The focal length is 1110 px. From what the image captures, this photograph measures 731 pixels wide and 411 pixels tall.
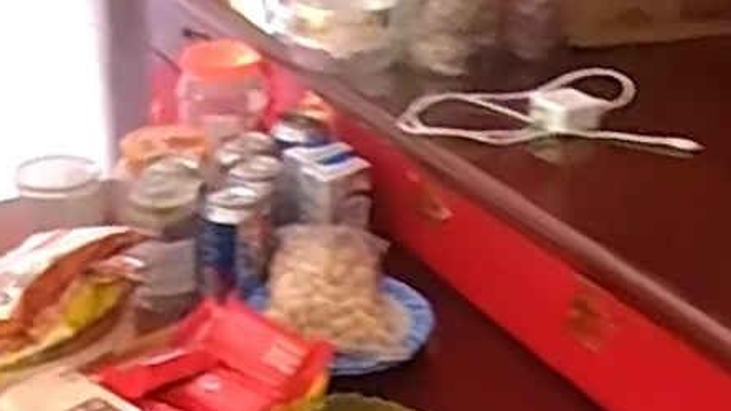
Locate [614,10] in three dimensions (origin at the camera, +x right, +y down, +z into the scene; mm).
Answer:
(262, -205, 1175)

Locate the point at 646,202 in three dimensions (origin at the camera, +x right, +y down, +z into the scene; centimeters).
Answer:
(34.1, -0.4, 136.1)

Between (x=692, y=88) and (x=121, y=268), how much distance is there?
2.323 feet

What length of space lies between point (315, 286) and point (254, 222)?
95 millimetres

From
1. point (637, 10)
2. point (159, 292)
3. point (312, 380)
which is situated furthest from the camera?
point (637, 10)

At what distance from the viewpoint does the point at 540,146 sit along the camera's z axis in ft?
3.26

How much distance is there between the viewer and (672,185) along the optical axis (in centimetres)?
135.3

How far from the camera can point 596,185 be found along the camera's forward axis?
1349 millimetres

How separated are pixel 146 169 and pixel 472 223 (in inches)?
13.05

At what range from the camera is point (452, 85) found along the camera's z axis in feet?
3.73

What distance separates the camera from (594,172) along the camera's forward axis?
1.34 meters

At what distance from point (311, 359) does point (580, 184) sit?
569 millimetres

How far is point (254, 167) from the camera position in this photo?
1.14m

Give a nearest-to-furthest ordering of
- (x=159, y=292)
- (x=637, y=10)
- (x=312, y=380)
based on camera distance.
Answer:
(x=312, y=380) → (x=159, y=292) → (x=637, y=10)

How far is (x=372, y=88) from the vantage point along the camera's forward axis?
3.856 feet

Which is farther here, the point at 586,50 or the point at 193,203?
the point at 586,50

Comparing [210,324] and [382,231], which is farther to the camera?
[382,231]

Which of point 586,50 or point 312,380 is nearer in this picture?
point 312,380

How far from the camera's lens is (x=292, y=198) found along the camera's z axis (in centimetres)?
112.2

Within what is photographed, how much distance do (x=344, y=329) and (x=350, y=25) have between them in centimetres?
31.6

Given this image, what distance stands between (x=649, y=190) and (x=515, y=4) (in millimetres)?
363

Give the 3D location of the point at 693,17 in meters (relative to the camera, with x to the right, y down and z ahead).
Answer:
(0.347, -0.199, 1.182)

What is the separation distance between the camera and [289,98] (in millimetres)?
1323
